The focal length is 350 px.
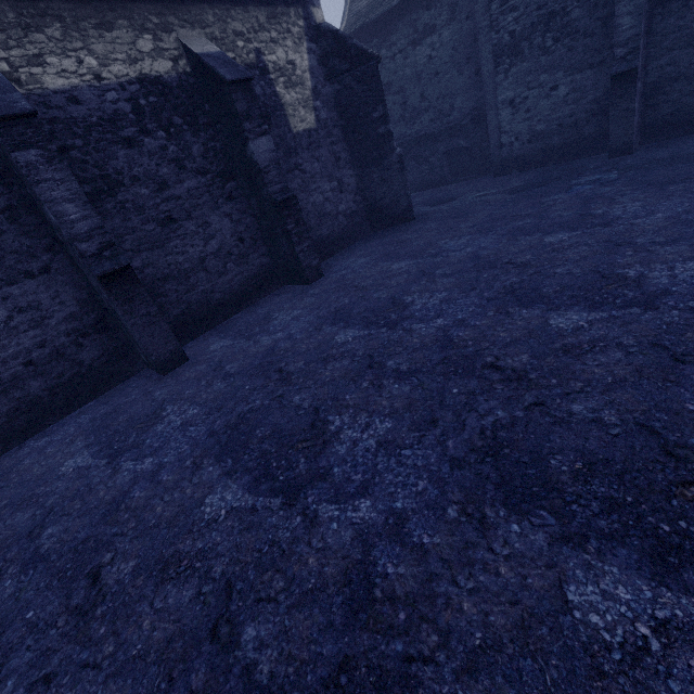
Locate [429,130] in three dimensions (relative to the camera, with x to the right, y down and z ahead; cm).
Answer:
(376, -981, 1573)

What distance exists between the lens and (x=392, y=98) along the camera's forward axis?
16.0 meters

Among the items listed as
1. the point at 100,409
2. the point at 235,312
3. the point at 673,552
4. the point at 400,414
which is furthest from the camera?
the point at 235,312

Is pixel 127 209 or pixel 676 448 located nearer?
pixel 676 448

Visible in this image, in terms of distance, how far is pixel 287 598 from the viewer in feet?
8.61

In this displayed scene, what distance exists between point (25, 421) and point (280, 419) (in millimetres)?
5631

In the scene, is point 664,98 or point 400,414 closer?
point 400,414

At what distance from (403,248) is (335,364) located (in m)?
5.56

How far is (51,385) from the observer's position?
6.83 metres

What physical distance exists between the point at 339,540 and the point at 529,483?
1615mm

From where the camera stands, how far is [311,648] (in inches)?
90.4

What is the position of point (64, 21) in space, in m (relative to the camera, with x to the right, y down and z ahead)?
(-5.17, -5.97, 6.36)

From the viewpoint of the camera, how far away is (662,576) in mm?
2051

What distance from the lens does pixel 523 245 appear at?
712 cm

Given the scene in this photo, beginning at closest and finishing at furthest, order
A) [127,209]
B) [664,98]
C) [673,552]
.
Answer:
1. [673,552]
2. [127,209]
3. [664,98]

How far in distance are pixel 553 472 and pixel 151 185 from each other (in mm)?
8944

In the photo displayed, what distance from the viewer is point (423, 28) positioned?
13.8 meters

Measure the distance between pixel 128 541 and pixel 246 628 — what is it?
1.89 metres

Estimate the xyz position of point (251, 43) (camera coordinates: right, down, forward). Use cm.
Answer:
(-244, -772, 884)

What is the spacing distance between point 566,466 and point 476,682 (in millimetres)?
1644

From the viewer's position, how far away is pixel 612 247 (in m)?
5.80

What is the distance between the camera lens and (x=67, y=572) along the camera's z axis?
353cm

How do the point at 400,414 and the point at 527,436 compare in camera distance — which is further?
the point at 400,414
